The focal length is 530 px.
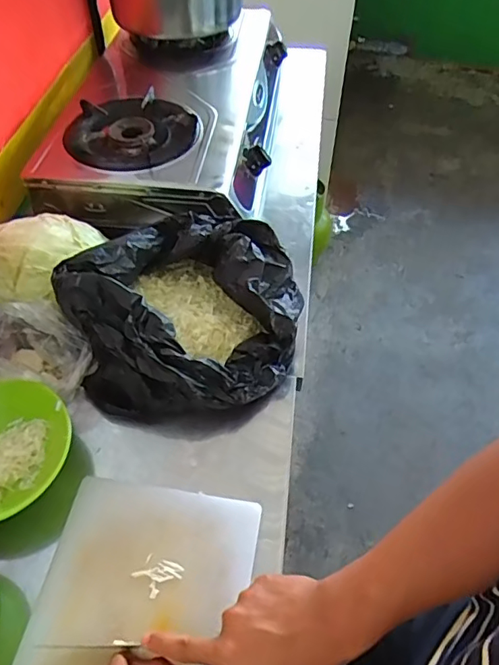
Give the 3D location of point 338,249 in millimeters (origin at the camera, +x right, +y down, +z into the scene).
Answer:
(325, -303, 1926)

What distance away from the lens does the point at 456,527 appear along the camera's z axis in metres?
0.395

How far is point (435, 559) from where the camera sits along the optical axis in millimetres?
397

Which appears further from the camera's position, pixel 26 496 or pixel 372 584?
pixel 26 496

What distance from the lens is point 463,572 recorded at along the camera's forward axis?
39.0 centimetres

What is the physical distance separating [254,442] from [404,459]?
0.892 metres

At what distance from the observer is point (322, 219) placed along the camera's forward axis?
1.833 meters

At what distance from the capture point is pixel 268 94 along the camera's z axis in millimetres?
1008

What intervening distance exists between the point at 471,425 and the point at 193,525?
1188 millimetres

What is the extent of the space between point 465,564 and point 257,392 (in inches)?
12.63

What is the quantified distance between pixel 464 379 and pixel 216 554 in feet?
4.161

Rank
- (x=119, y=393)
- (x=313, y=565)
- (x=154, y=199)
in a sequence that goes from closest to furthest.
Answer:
1. (x=119, y=393)
2. (x=154, y=199)
3. (x=313, y=565)

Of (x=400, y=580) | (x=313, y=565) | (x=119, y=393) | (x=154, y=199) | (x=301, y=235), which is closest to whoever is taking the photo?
(x=400, y=580)

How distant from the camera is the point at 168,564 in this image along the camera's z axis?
545 millimetres

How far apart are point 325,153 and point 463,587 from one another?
1.575m

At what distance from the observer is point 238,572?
0.543m

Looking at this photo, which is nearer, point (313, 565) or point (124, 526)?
point (124, 526)

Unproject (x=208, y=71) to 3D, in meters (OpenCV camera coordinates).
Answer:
(-0.083, -0.519, 1.045)

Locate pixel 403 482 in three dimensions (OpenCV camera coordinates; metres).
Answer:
(0.418, 0.407, 1.424)

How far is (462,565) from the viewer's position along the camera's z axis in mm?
390

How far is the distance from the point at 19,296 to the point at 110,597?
37.4 centimetres

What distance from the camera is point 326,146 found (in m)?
1.762

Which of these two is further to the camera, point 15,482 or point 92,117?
point 92,117
